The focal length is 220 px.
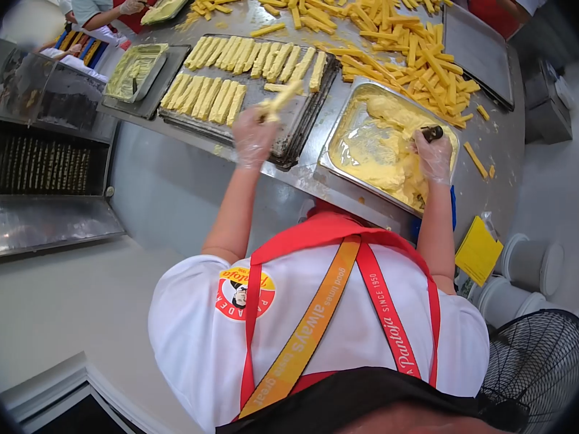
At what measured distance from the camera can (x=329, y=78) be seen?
1.683ft

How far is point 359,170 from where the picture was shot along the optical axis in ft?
1.700

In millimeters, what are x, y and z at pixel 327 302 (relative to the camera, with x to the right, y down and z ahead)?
(38, 86, 210)

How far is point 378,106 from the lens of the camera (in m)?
0.476

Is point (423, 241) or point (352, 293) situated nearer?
point (352, 293)

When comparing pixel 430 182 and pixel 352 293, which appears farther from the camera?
pixel 430 182

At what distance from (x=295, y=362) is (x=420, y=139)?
0.429 meters

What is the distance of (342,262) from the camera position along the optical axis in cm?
25.5

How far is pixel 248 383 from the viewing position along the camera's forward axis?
135 millimetres

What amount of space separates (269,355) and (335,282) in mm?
109

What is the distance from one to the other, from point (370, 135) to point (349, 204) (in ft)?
0.616

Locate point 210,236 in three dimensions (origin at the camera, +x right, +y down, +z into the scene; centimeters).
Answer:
(-15.7, 3.9, 42.4)

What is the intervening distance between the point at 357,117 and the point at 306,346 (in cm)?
53.5

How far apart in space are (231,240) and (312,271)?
0.229m

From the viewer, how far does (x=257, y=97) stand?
51.9 centimetres

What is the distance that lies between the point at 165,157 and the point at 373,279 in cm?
163.8

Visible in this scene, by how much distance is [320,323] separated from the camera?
0.188m

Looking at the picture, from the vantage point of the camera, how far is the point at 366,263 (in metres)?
0.256

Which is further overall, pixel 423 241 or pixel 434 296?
pixel 423 241

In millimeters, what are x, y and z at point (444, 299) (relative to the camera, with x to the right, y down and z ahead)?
(193, 103, 213)

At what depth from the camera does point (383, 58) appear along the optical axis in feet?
1.591
